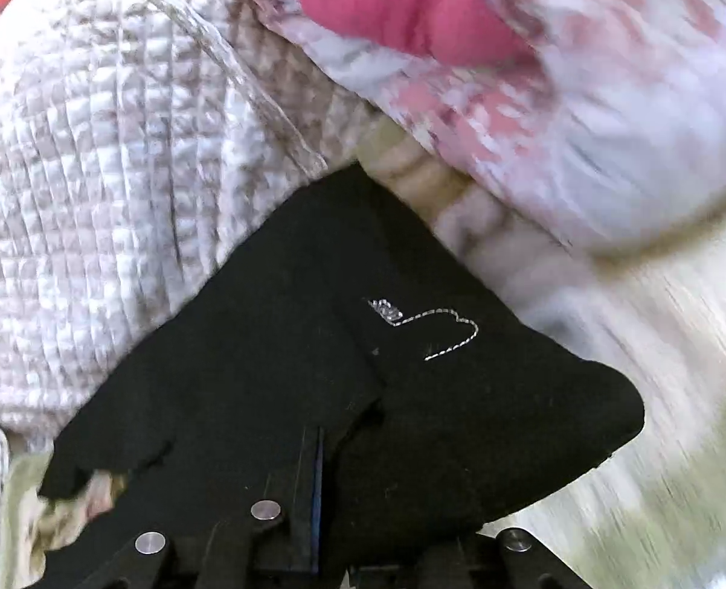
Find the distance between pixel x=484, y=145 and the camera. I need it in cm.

~22.2 cm

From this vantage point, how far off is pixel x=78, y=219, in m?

~0.379 m

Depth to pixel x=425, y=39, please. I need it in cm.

~22.0 cm

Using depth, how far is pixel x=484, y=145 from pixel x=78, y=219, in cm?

~47.7 cm

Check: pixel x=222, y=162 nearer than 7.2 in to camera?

No

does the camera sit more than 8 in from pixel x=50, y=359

Yes

